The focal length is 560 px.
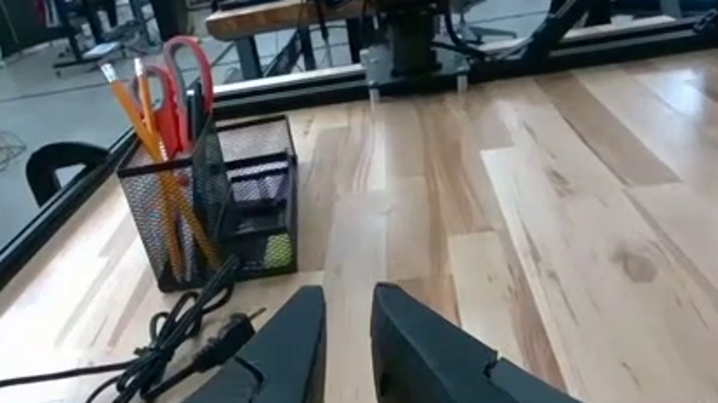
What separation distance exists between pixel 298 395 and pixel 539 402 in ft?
0.089

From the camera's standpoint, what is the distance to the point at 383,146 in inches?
23.11

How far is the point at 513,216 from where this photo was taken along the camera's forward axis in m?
0.430

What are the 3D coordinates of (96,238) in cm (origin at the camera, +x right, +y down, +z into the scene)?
(-24.4, 3.4, 50.0)

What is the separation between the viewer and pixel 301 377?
0.220ft

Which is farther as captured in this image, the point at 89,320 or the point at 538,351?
the point at 89,320

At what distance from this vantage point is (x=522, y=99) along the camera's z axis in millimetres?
648

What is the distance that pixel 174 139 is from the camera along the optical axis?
1.358 feet

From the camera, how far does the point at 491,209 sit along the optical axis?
443 millimetres

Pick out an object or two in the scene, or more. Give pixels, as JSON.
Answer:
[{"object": "black wire-mesh desk organizer", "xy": [251, 202]}, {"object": "red-handled scissors", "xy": [188, 73]}]

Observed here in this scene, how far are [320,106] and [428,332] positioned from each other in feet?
2.210

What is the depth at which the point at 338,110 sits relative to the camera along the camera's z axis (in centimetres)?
71.6

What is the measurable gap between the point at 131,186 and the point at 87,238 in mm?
166

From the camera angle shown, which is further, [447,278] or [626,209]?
[626,209]

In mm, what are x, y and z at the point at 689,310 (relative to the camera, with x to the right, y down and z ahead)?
(176, 59, 317)

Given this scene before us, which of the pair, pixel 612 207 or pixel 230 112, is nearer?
pixel 612 207

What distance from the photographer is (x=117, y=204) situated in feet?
1.843

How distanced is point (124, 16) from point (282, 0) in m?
4.405
